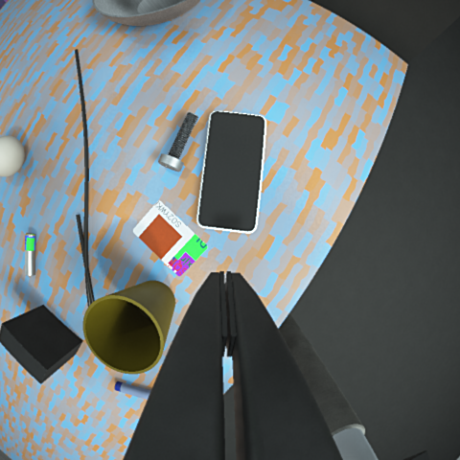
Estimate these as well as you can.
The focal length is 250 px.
the box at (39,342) distance from fingertips ... 0.303 meters
distance, fingertips to the card ... 0.202 meters
the battery distance (gripper tips) ... 0.341 meters
left/right shift for the cup ... 0.101 meters left
required lateral move for the phone ... right
measured fingertip distance to the bolt ... 0.217 meters
gap fingertips the marker ... 0.313 meters
approach-axis distance from fingertips to the cup ... 0.085 meters
